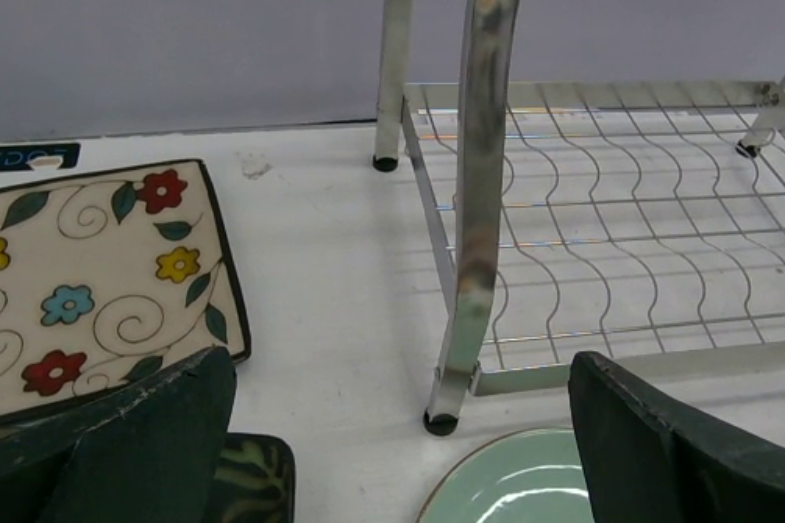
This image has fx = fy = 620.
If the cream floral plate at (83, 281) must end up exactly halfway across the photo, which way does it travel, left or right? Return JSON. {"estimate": "right"}
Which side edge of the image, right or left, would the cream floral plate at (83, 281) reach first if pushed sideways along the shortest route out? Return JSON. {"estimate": "left"}
